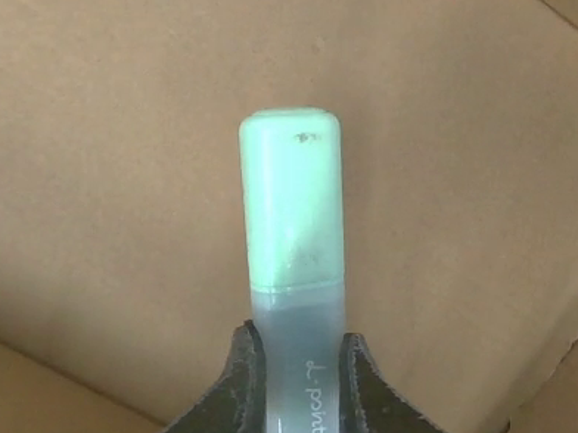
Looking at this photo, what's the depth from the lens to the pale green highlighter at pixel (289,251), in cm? The depth is 13.1cm.
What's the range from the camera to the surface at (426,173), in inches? Around 7.1in.
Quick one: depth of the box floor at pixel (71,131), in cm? 17.6cm, roughly.
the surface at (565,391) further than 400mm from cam no
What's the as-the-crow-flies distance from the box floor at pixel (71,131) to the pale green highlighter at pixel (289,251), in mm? It comes to 85mm.
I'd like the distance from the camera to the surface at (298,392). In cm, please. About 13.4cm.
